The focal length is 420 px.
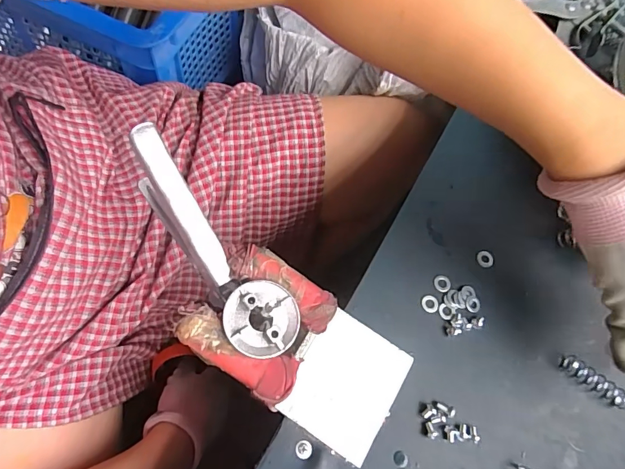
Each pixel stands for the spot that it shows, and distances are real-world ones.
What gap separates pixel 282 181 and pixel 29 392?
29.7 centimetres

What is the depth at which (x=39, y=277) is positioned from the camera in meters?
0.29

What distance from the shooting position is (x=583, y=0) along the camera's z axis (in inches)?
15.56

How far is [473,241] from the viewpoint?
1.049ft

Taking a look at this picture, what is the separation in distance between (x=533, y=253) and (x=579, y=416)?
0.11 meters

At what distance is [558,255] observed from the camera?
32.6 cm

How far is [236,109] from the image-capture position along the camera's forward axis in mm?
435

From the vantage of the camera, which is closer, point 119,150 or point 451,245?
point 451,245

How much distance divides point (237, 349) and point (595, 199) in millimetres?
198

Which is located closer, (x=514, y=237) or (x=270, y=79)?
(x=514, y=237)

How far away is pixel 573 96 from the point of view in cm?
21.5

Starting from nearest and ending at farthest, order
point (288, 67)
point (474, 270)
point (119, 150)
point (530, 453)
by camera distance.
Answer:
point (530, 453)
point (474, 270)
point (119, 150)
point (288, 67)

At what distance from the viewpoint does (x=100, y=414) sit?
37.6 cm

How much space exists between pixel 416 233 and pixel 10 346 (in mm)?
308

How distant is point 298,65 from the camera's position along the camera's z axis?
0.51 m

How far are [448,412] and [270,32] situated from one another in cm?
45.7

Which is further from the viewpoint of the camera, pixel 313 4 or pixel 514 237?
pixel 514 237

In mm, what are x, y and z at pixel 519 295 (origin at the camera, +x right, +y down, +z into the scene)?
(146, 43, 310)

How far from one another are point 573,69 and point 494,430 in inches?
8.37

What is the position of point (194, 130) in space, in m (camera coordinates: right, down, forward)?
(-0.122, -0.107, 0.422)

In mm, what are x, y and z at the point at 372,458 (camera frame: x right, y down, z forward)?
(35, 134, 255)

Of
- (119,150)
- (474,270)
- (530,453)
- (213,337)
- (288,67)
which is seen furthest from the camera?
(288,67)

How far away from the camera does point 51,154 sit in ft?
0.98
